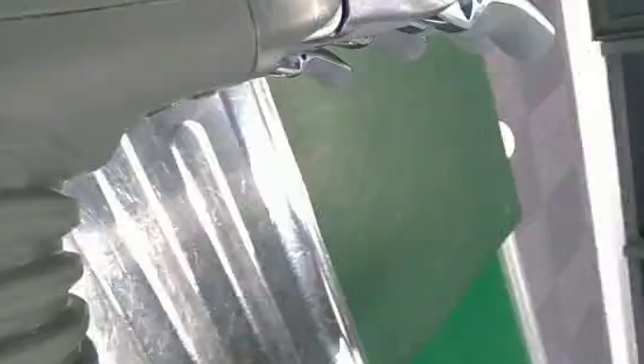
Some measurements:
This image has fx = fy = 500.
Depth estimate for the surface at (x=562, y=260), please.
A. 3782 millimetres
B. 2038 millimetres
B. 2038 millimetres
Depth estimate for the surface at (x=387, y=88), please.
A. 479 millimetres
B. 1030 millimetres
C. 2216 millimetres
D. 4768 millimetres
A. 479 millimetres
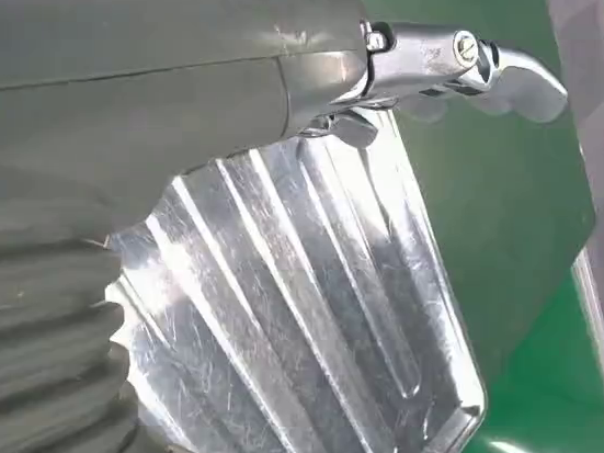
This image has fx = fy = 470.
Depth estimate for the surface at (x=509, y=250), please.
A. 690 millimetres
B. 483 millimetres
B. 483 millimetres
Depth estimate for the surface at (x=332, y=442), please.
A. 152 millimetres
B. 279 millimetres
B. 279 millimetres
